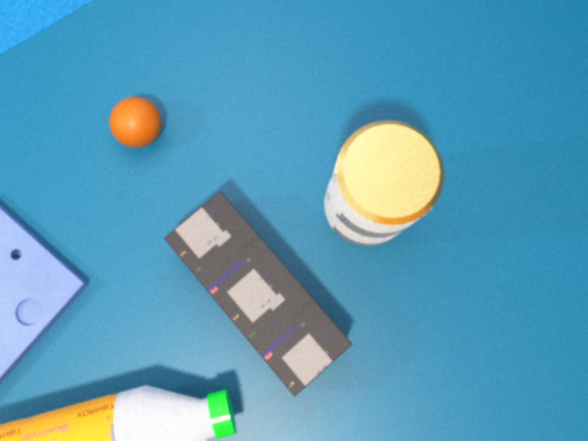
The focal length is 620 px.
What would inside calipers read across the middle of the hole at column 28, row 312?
2.0 cm

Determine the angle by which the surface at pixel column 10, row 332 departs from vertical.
90°

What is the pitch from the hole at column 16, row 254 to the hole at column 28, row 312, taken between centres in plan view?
4.5 cm

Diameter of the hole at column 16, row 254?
0.9 cm

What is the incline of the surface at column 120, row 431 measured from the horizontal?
18°

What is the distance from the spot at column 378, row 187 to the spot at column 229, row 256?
12.6 cm

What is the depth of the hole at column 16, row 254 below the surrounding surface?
1.2 cm

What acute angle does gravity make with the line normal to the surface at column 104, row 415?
42°

